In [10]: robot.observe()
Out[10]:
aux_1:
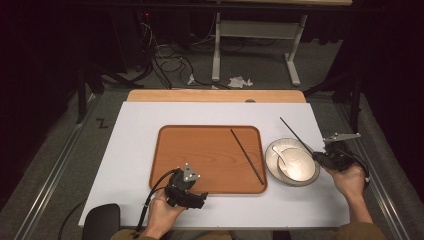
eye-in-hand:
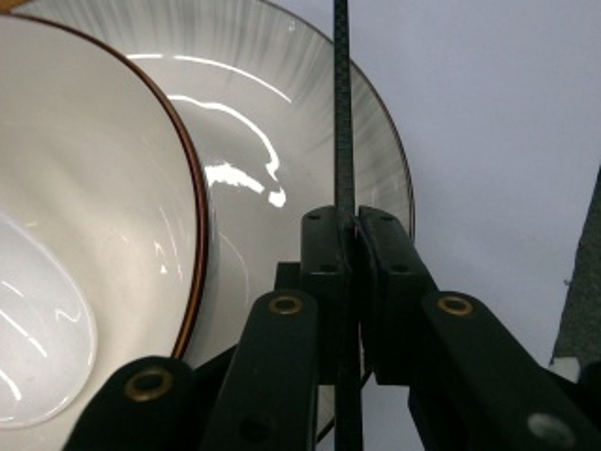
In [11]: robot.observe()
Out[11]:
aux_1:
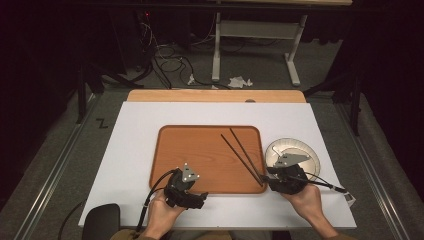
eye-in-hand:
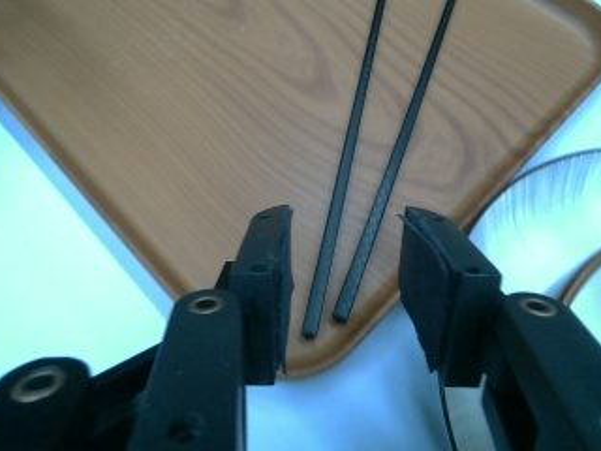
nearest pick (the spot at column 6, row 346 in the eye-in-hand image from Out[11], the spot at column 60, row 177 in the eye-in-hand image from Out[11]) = the spot at column 6, row 346 in the eye-in-hand image from Out[11]
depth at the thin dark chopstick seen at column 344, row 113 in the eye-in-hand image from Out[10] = 0.108m
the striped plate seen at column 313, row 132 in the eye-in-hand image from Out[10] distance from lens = 0.151m
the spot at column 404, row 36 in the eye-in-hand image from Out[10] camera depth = 0.183m
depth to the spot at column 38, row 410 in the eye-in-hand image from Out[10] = 0.111m
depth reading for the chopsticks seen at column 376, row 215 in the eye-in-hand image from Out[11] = 0.177m
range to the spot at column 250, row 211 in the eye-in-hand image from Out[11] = 0.179m
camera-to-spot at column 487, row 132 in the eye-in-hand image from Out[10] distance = 0.168m
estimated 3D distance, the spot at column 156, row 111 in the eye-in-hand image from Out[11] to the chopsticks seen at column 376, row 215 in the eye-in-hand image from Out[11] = 0.118m
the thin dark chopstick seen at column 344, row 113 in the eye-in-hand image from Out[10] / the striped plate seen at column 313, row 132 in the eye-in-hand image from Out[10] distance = 0.044m
